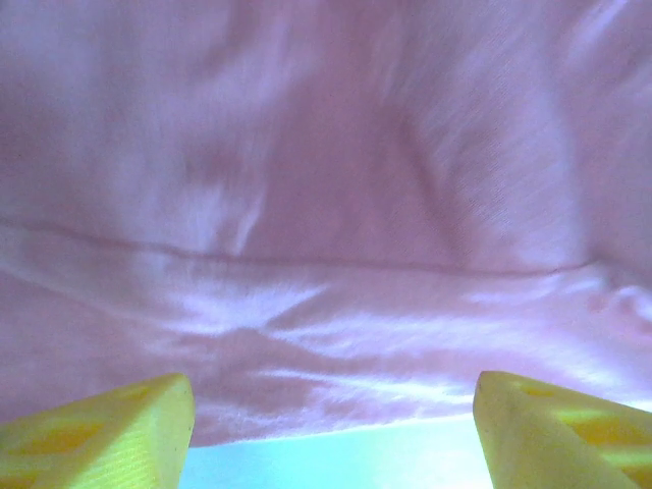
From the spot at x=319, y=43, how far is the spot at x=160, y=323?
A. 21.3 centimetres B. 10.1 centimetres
B

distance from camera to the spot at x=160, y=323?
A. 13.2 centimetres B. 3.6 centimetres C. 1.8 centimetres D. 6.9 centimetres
A

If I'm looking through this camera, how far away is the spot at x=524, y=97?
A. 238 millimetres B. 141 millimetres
B

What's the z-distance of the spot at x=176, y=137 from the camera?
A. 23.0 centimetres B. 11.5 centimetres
B

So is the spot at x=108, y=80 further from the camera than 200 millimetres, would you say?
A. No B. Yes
A

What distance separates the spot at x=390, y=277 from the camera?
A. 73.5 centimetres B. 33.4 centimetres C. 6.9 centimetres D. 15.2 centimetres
D

